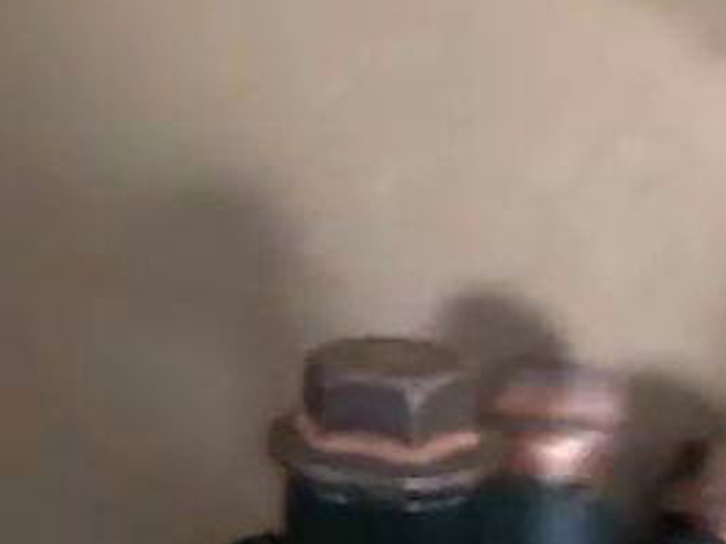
Q: is the spot at pixel (716,89) further away than 37cm from cam
Return JSON.
A: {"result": false}
Q: Q: distance between the spot at pixel (716,89) and the spot at pixel (26,274), in cm? Return JSON.
A: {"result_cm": 9.4}
Q: Check whether the distance from the camera to the spot at pixel (553,252) is below 22cm. Return JSON.
A: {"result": true}
Q: What's the length of the vector from the spot at pixel (260,423) to the spot at pixel (75,365), in cm? Return JSON.
A: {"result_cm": 2.3}
Q: Find the depth of the spot at pixel (75,365). Answer in cm. Return JSON.
A: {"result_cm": 15.3}
